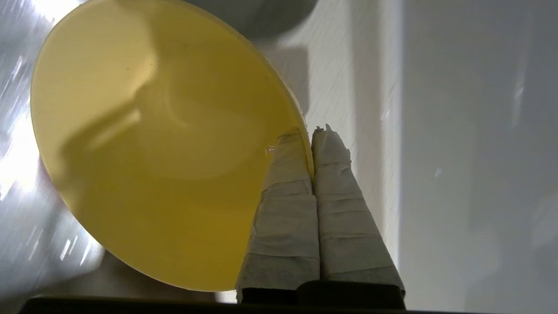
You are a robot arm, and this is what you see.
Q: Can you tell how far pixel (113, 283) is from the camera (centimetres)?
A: 42.7 cm
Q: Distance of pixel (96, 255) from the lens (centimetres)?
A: 42.9 cm
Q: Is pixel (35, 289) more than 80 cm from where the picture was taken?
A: no
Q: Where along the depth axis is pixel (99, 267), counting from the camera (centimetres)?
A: 42.8 cm
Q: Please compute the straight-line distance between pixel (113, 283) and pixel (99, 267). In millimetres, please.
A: 31 mm
